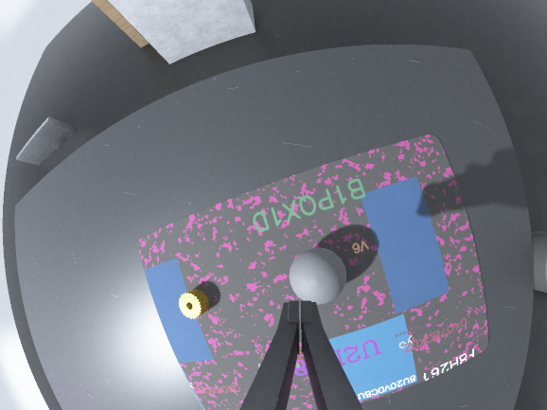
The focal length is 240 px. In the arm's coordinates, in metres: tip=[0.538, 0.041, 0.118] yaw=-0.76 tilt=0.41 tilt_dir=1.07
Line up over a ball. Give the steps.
Ball: at (318, 276)
Going straight down, the gripper lands at: (309, 289)
Error right in the picture: about 0.007 m
Error up in the picture: about 0.011 m
Picture right, in the arm's axes = (cos(yaw), sin(yaw)) = (cos(-0.76), sin(-0.76)) = (0.725, -0.689)
Picture up, in the arm's axes = (-sin(yaw), cos(yaw)) = (0.689, 0.725)
Move = error right * picture right + error up * picture up = 0.007 * (0.725, -0.689) + 0.011 * (0.689, 0.725) = (0.013, 0.003) m
Goal = tip + move = (0.538, 0.041) + (0.013, 0.003) = (0.551, 0.044) m
Distance to move = sqrt(0.013^2 + 0.003^2) = 0.013 m
Lined up before the move (within 0.02 m)? 0.013 < 0.02, so yes
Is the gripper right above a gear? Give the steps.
Gear: at (196, 300)
Going straight down, the gripper lands at: (309, 289)
Error right in the picture: about -0.122 m
Error up in the picture: about -0.027 m
Picture right, in the arm's axes = (cos(yaw), sin(yaw)) = (cos(-0.76), sin(-0.76)) = (0.725, -0.689)
Picture up, in the arm's axes = (-sin(yaw), cos(yaw)) = (0.689, 0.725)
Move = error right * picture right + error up * picture up = -0.122 * (0.725, -0.689) + (-0.027) * (0.689, 0.725) = (-0.107, 0.064) m
Goal = tip + move = (0.538, 0.041) + (-0.107, 0.064) = (0.431, 0.105) m
Distance to move = sqrt((-0.107)^2 + 0.064^2) = 0.125 m
Lined up (within 0.02 m)? 0.125 >= 0.02, so no
